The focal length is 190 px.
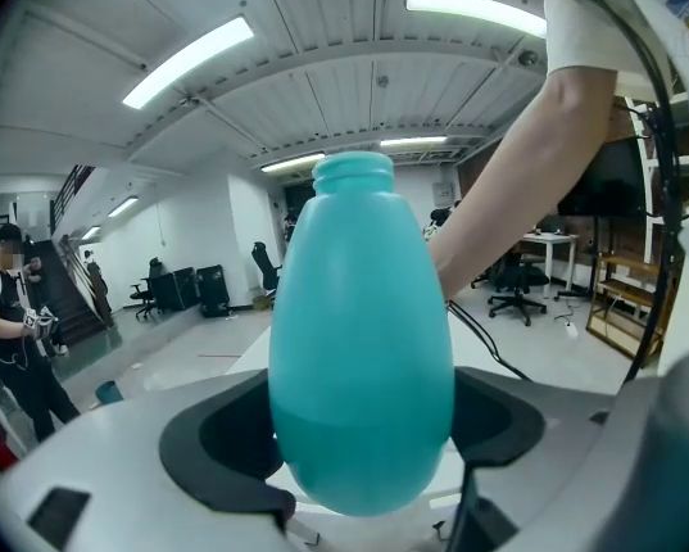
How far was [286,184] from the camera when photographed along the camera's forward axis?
5.159m

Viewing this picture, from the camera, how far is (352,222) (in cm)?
6.0

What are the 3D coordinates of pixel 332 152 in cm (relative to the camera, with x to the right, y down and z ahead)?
(-29.9, -287.1, 403.7)

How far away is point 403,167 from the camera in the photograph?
4.962 m

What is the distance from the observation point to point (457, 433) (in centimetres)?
5.9

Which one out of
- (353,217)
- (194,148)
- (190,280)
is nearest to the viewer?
(353,217)

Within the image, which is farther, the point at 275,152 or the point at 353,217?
the point at 275,152

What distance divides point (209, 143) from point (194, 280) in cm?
256.6

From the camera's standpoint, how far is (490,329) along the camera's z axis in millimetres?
1735

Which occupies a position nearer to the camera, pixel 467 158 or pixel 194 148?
pixel 194 148

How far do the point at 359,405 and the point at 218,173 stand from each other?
4250 mm

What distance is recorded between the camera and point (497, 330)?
5.506 feet

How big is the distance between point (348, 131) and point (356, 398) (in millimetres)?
4430

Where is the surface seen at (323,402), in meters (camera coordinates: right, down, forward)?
(-0.007, 0.038, 0.053)

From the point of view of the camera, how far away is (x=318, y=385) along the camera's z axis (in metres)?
0.053

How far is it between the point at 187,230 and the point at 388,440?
4.522 m

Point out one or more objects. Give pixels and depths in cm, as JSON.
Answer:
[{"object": "bottle", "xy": [361, 330], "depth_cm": 5.4}]

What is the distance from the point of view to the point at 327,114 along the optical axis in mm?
2712
